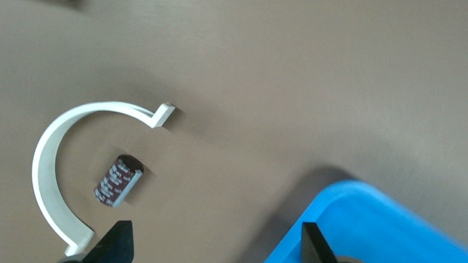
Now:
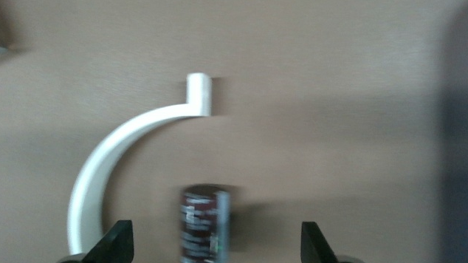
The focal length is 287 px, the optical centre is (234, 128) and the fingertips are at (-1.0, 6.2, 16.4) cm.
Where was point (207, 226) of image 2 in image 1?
[118, 183]
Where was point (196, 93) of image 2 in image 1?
[161, 113]
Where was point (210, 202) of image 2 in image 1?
[128, 172]
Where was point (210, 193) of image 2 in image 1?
[132, 168]
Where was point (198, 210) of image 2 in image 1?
[119, 173]
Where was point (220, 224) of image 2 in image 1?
[127, 187]
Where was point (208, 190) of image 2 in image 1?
[132, 166]
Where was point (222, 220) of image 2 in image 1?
[129, 185]
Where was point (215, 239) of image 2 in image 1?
[119, 192]
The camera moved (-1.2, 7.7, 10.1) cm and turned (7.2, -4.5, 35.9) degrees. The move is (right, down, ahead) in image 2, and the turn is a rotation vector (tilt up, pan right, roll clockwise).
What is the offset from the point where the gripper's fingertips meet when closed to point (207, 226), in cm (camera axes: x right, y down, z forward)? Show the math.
Same point in image 1: (118, 183)
Lens distortion: small
Without the rotation = (118, 183) rotated by (-7.2, 4.5, -35.9) degrees = (203, 271)
Parallax in y = 271 - 226 = 45 px
Pixels from centre = 271 - 128 = 143 px
Depth = (focal length · move down - pixels from centre · move ahead) / parallax = (287 · 7.7 - 143 · 10.1) / 45 = (2209.9 - 1444.3) / 45 = 765.6 / 45 = 17.0 cm
Right of the camera = (x - centre x) · depth / focal length = (207 - 234) · 17.0 / 287 = -1.6 cm
Down from the camera = (y - centre y) · depth / focal length = (226 - 128) · 17.0 / 287 = 5.8 cm
Offset = (right, down, depth) - fingertips = (-1.6, 5.8, 17.0) - (-1.0, 6.2, 16.4) = (-0.6, -0.4, 0.6) cm
Between the fingers? maybe
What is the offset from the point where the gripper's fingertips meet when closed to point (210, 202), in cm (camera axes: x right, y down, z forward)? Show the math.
Same point in image 1: (128, 172)
Lens distortion: small
Without the rotation = (128, 172) rotated by (-7.2, 4.5, -35.9) degrees = (205, 255)
Parallax in y = 255 - 202 = 53 px
Pixels from centre = 255 - 128 = 127 px
Depth = (focal length · move down - pixels from centre · move ahead) / parallax = (287 · 7.7 - 127 · 10.1) / 53 = (2209.9 - 1282.7) / 53 = 927.2 / 53 = 17.5 cm
Right of the camera = (x - centre x) · depth / focal length = (210 - 234) · 17.5 / 287 = -1.5 cm
Down from the camera = (y - centre y) · depth / focal length = (202 - 128) · 17.5 / 287 = 4.5 cm
Offset = (right, down, depth) - fingertips = (-1.5, 4.5, 17.5) - (-1.0, 6.2, 16.4) = (-0.5, -1.7, 1.1) cm
Between the fingers? maybe
